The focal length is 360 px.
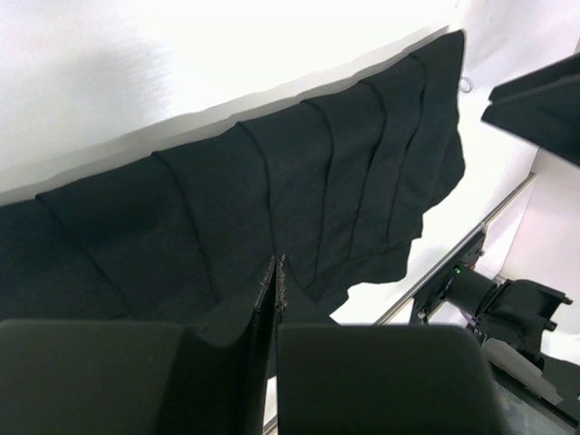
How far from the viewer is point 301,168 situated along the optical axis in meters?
0.20

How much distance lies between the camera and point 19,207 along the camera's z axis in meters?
0.13

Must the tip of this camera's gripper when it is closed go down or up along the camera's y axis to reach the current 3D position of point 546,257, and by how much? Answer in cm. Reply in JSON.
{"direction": "down", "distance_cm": 6.0}

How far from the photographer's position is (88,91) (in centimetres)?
13.7

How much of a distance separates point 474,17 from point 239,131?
24.9cm

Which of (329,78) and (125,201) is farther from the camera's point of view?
(329,78)

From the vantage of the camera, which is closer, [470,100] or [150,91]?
[150,91]

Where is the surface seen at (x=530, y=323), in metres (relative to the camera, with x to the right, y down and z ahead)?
(0.305, 0.130, 0.447)

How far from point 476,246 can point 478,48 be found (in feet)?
1.14

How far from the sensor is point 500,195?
1.905 ft

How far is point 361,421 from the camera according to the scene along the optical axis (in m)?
0.03

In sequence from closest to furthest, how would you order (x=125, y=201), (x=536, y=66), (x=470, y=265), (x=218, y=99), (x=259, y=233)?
(x=125, y=201) < (x=218, y=99) < (x=259, y=233) < (x=536, y=66) < (x=470, y=265)

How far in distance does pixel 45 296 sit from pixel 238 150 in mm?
102

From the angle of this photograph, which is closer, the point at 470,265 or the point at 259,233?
the point at 259,233

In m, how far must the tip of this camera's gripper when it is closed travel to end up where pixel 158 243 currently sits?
0.06

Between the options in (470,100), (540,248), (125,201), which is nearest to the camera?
(125,201)

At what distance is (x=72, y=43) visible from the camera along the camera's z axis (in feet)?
0.42

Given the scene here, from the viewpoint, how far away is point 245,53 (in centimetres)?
17.3

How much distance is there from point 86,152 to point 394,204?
232 mm

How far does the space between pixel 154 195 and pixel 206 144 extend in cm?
3.4

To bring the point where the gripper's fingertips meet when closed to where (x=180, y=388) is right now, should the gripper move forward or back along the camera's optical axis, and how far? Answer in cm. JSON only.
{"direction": "back", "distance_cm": 11.5}

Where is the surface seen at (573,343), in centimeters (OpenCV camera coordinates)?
(33.8, 14.7, 42.1)

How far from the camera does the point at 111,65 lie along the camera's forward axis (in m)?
0.14

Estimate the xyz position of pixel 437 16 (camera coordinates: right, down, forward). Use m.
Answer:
(0.110, -0.152, 0.262)

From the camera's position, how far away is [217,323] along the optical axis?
80 millimetres

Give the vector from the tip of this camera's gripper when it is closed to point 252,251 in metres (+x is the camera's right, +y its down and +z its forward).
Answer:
(-0.016, 0.001, 0.056)

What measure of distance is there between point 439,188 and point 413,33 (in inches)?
5.99
